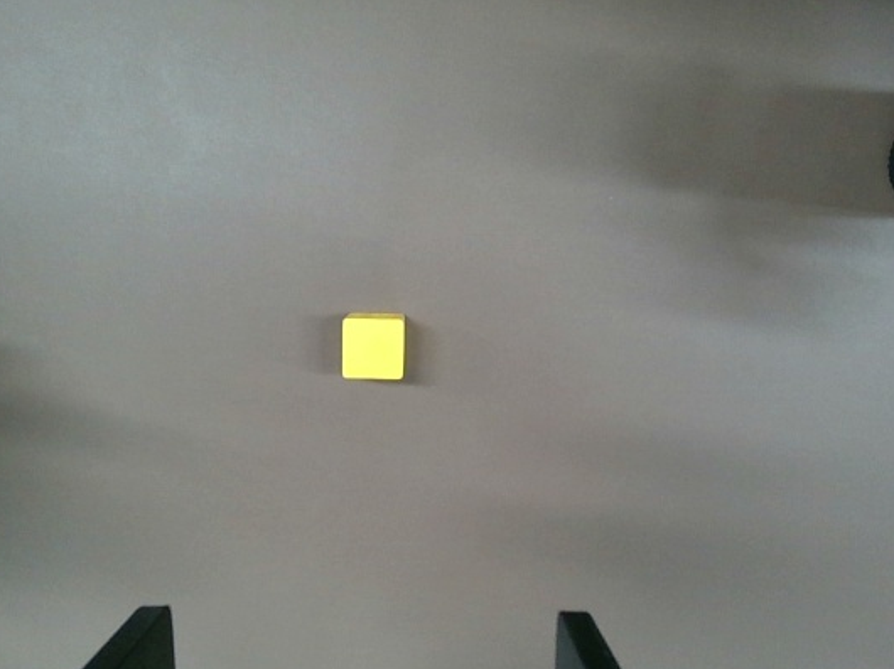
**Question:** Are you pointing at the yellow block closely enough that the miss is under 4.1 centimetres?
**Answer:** no

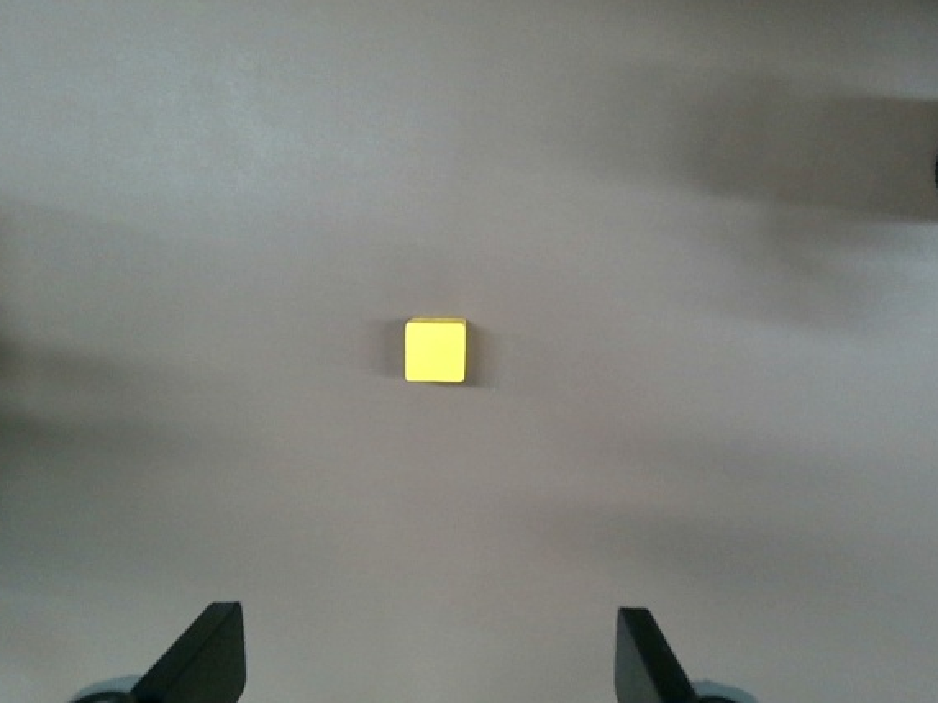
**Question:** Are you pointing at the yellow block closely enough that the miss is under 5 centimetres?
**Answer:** no

